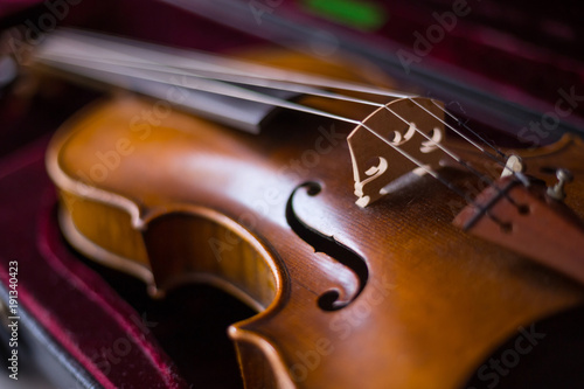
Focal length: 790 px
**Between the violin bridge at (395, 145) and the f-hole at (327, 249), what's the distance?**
approximately 40 mm

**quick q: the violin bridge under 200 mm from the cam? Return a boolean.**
false

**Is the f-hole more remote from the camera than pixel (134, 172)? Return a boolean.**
false

